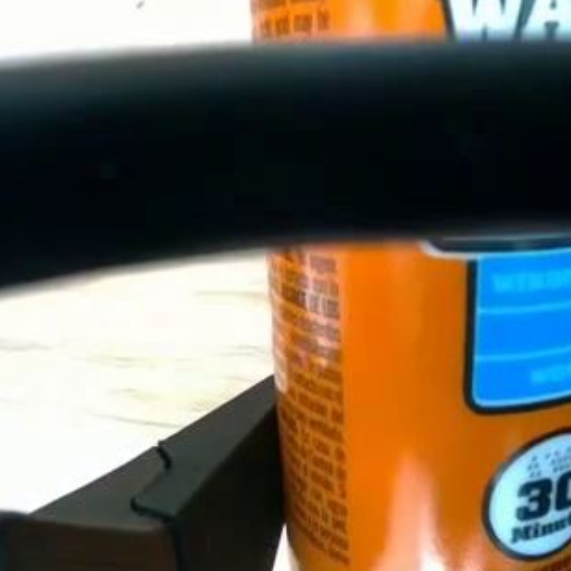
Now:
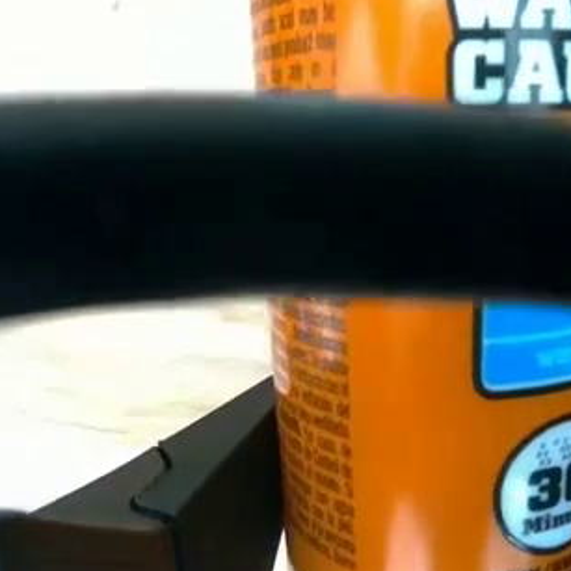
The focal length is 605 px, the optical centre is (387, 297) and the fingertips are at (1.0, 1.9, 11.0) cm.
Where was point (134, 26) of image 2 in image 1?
[153, 22]
